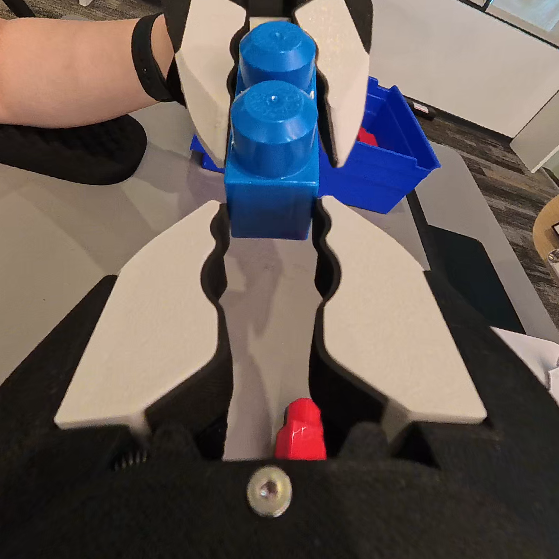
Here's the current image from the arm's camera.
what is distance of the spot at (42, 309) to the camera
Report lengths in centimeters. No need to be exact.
30 centimeters.
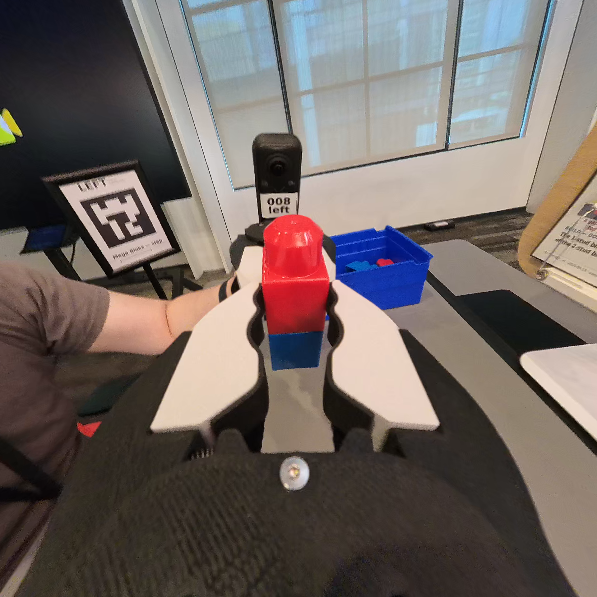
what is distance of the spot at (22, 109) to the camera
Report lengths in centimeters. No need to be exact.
111 centimeters.
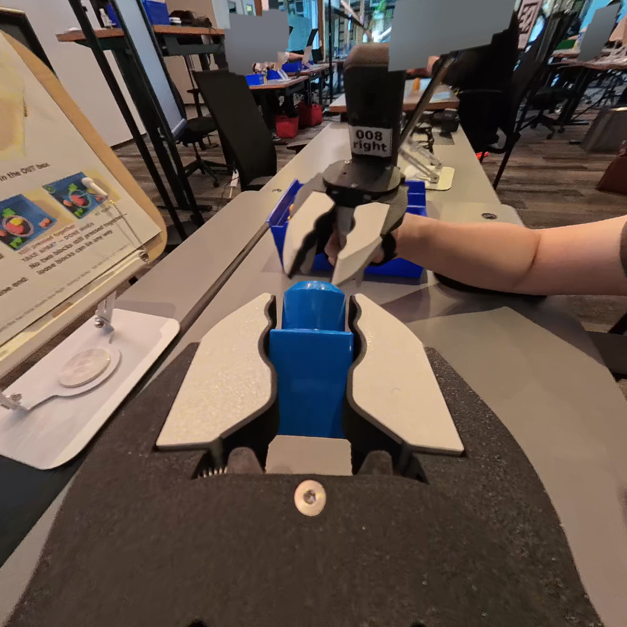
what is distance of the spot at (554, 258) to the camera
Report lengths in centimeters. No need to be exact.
34 centimeters.
